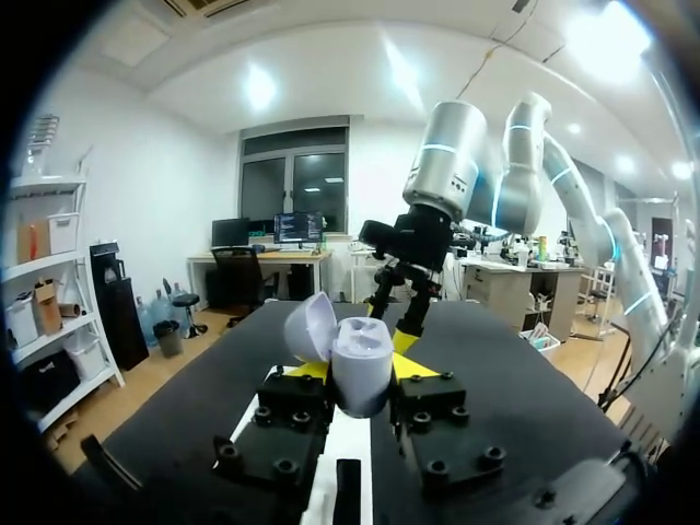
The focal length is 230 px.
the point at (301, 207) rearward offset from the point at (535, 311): 1.62 m
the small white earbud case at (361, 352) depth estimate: 0.09 m
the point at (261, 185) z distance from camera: 2.98 m
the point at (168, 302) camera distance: 1.65 m
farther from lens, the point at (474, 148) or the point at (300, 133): The point at (300, 133)
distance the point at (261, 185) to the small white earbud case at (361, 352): 3.45 m
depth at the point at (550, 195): 2.28 m
